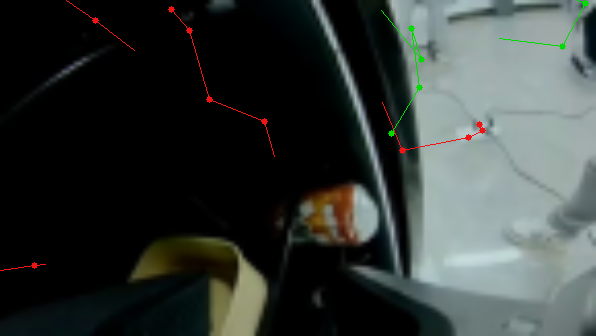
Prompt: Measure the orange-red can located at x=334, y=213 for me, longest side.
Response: 81 millimeters.

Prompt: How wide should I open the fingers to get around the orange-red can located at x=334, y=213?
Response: 57 millimeters.

